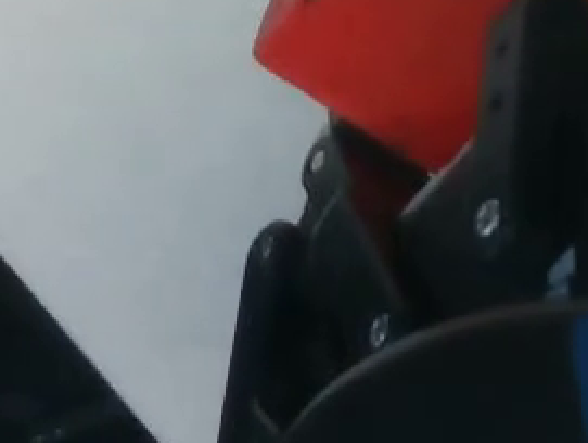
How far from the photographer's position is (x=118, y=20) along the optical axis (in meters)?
0.467

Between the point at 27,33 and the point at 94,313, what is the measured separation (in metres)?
0.146

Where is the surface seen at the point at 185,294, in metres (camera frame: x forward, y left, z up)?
(0.555, 0.045, -0.030)

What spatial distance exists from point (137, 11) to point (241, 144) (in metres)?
0.064

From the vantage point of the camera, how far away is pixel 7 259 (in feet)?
1.885

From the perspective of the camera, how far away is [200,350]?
22.71 inches

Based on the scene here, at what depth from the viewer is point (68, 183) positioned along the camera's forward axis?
20.92 inches

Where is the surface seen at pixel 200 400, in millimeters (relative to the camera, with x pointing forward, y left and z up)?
(600, 42, -80)

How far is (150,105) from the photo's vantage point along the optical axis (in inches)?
19.30

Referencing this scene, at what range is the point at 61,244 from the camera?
55.7cm

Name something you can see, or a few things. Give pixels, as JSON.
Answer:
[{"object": "cube", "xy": [391, 1]}]

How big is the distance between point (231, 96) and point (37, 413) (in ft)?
3.820

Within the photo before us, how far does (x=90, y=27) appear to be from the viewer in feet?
1.553

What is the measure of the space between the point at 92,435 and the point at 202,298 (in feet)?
3.557

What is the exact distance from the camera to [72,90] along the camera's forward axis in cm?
49.6

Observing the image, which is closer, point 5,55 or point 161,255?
point 5,55
